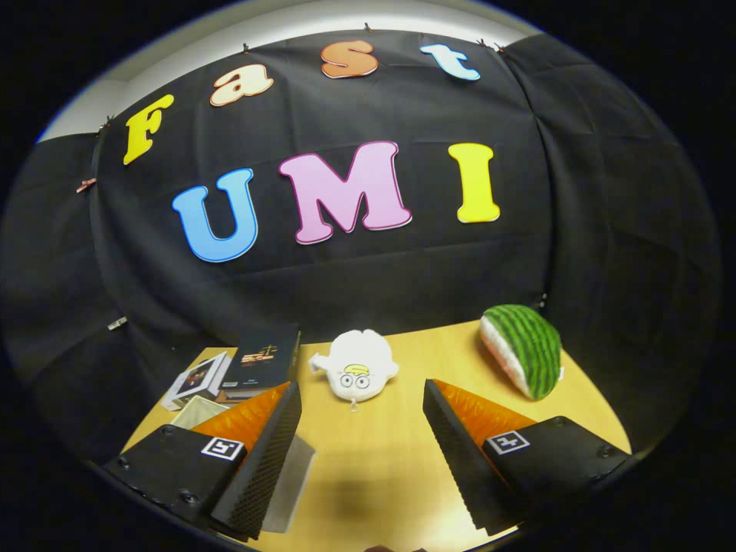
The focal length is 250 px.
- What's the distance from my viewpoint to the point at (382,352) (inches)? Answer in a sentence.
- From the lens, the point at (382,352) is about 20.9 inches away.
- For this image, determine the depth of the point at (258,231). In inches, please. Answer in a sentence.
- Along the camera's viewing axis, the point at (258,231) is 28.3 inches out.
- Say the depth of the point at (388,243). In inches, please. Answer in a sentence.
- The camera is separated from the point at (388,243) by 30.0 inches.
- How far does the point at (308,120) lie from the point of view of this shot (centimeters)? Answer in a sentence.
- The estimated depth of the point at (308,120) from the camera is 59.2 centimeters.
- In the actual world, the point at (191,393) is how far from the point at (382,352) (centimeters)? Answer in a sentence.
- The 3D distance between the point at (191,393) and the point at (382,352) comes to 49.5 centimeters.
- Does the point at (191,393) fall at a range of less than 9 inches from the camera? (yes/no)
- no
